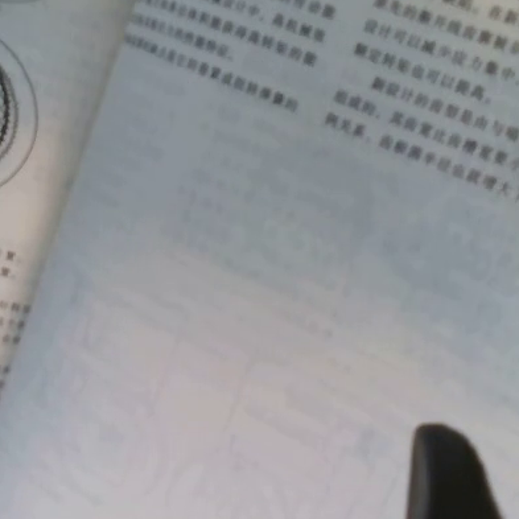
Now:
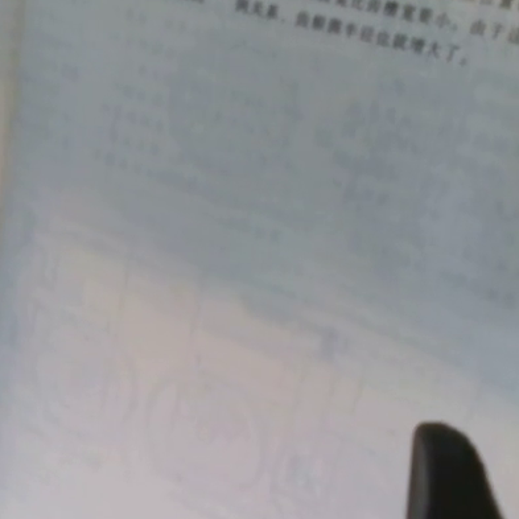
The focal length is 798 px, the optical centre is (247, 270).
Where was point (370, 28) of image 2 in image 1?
[448, 160]
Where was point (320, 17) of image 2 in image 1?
[402, 143]
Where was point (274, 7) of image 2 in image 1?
[361, 126]
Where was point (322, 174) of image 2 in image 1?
[383, 282]
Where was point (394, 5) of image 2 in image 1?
[473, 144]
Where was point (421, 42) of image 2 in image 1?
[494, 181]
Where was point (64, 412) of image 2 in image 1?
[76, 473]
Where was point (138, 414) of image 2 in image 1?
[156, 484]
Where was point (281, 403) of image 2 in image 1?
[309, 492]
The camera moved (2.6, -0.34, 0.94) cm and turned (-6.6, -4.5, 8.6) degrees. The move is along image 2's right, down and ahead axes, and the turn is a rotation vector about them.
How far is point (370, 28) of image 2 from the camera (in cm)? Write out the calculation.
In image 1: (448, 160)
Lens distortion: small
Without the rotation = (448, 160) rotated by (6.6, 4.5, -8.6) degrees = (495, 26)
Parallax in x = 495 - 370 = 125 px
Pixels from centre = 495 - 247 = 248 px
Depth = (focal length * move right - pixels from centre * move ahead) / parallax = (798 * 2.6 - 248 * 0.94) / 125 = (2074.8 - 233.12) / 125 = 1841.68 / 125 = 14.7 cm
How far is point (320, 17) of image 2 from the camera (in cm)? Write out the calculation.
In image 1: (402, 143)
Lens distortion: small
Without the rotation = (402, 143) rotated by (6.6, 4.5, -8.6) degrees = (444, 16)
Parallax in x = 444 - 320 = 124 px
Pixels from centre = 444 - 247 = 197 px
Depth = (focal length * move right - pixels from centre * move ahead) / parallax = (798 * 2.6 - 197 * 0.94) / 124 = (2074.8 - 185.18) / 124 = 1889.62 / 124 = 15.2 cm
